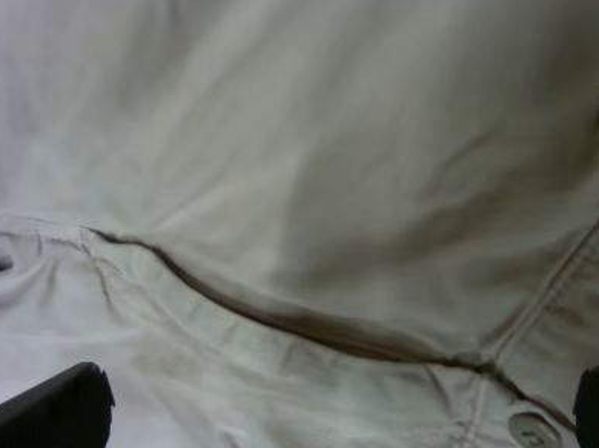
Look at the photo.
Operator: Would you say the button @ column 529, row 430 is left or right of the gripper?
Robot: right
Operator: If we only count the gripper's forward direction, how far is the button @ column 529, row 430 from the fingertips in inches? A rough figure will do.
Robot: 2
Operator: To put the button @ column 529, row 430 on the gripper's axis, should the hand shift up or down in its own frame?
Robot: down
